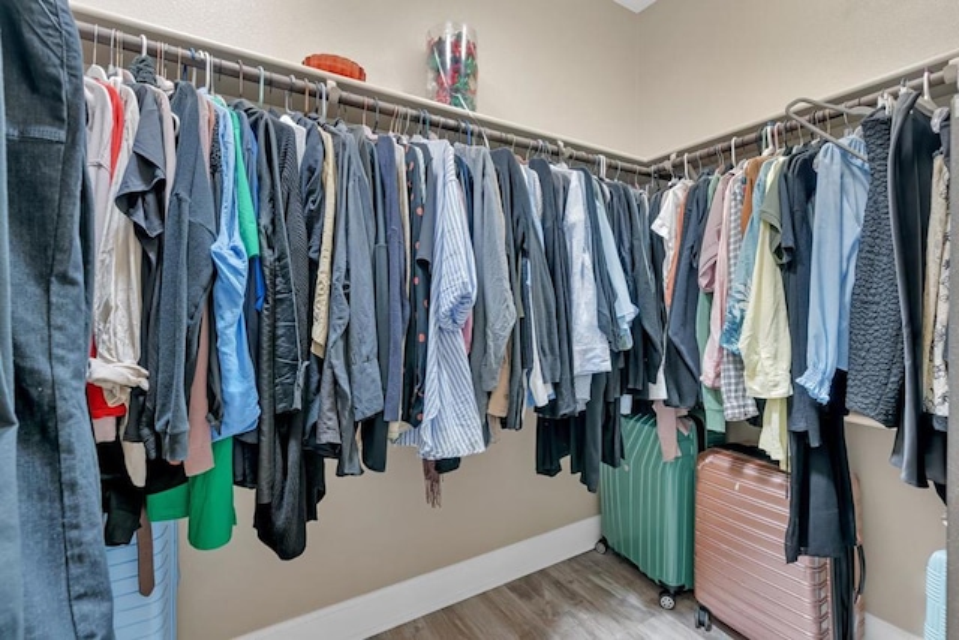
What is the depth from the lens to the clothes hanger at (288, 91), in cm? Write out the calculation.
Opposite edges: (291, 74), (287, 113)
Physical size across the view ≈ 10.8 cm
Size in pixels = √((291 - 287)² + (113 - 74)²) = 39 px
Focal length ≈ 440 px
Depth = focal length · physical size / size in pixels = 440 · 10.8 / 39 = 121.8 cm
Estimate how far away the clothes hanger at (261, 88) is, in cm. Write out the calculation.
Opposite edges: (261, 66), (261, 105)
Physical size across the view ≈ 10.1 cm
Size in pixels = 105 - 66 = 39 px
Depth = focal length · physical size / size in pixels = 440 · 10.1 / 39 = 113.9 cm
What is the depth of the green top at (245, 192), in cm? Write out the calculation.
Opposite edges: (231, 109), (252, 257)
Physical size across the view ≈ 30.9 cm
Size in pixels = √((252 - 231)² + (257 - 109)²) = 149 px
Depth = focal length · physical size / size in pixels = 440 · 30.9 / 149 = 91.2 cm
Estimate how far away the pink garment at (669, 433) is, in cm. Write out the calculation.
Opposite edges: (661, 400), (670, 461)
Physical size across the view ≈ 21.9 cm
Size in pixels = √((670 - 661)² + (461 - 400)²) = 62 px
Depth = focal length · physical size / size in pixels = 440 · 21.9 / 62 = 155.4 cm
